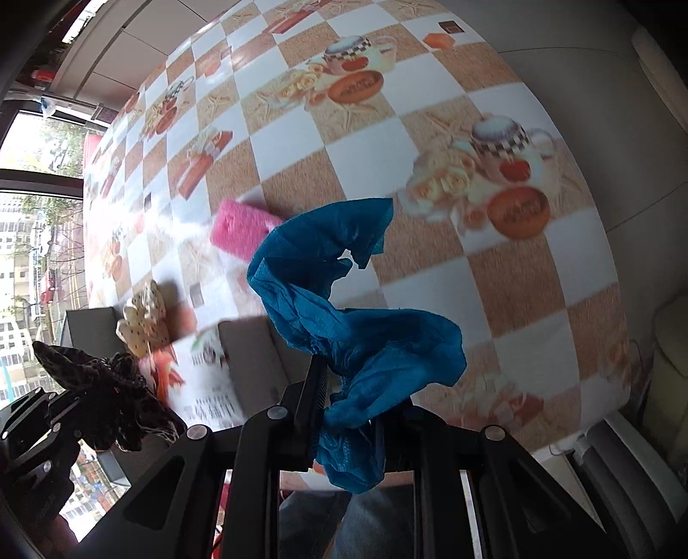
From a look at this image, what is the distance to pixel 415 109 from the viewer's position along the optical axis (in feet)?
0.571

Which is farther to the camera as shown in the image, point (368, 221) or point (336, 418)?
point (368, 221)

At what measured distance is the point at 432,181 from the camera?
6.94 inches

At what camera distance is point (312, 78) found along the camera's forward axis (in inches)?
7.78

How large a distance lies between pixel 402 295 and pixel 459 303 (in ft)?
0.138

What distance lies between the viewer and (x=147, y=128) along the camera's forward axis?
282 mm

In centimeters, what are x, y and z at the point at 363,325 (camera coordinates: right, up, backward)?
(0.6, -1.2, -9.8)

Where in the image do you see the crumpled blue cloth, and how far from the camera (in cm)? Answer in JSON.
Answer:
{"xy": [345, 314], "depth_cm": 9.9}

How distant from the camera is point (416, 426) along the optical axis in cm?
7.4

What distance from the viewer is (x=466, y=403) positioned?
0.175 m

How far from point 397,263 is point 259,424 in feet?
0.481

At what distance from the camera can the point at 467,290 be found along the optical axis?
0.175 m

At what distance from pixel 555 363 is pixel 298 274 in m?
0.195

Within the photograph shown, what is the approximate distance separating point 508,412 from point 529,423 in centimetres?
2.5

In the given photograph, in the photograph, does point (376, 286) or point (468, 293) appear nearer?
point (468, 293)

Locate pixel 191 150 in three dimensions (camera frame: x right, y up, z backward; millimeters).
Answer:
(-190, 175, -248)

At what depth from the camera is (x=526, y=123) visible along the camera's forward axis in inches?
5.73

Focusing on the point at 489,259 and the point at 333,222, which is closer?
the point at 333,222
